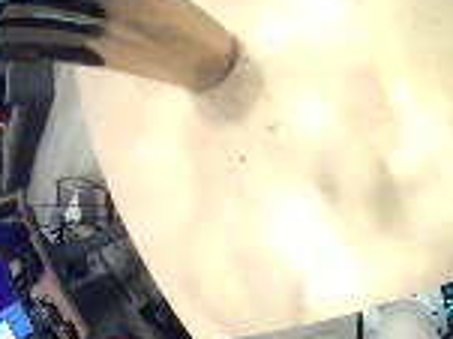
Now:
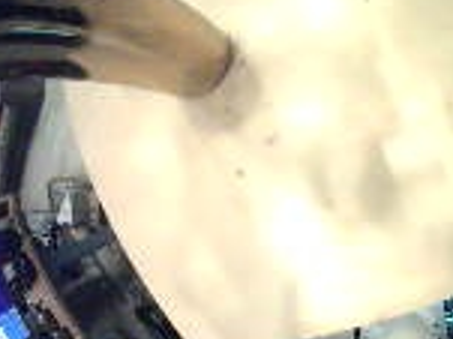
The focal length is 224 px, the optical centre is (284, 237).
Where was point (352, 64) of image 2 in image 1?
[349, 58]
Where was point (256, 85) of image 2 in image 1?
[259, 79]
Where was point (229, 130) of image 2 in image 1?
[232, 121]
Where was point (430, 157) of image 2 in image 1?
[425, 145]
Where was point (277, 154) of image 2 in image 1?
[278, 142]
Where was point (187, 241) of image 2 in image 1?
[191, 229]
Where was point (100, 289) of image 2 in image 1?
[105, 288]
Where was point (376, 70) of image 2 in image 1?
[371, 63]
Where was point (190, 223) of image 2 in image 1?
[195, 211]
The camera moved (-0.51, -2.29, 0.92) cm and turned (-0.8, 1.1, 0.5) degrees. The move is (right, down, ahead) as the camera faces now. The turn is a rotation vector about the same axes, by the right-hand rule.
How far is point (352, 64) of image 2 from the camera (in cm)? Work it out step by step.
In image 1: (349, 58)
Lens distortion: too large to triangulate
Depth ≈ 20.1 cm
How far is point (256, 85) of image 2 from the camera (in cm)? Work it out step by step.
In image 1: (259, 79)
Lens distortion: too large to triangulate
Depth ≈ 23.3 cm
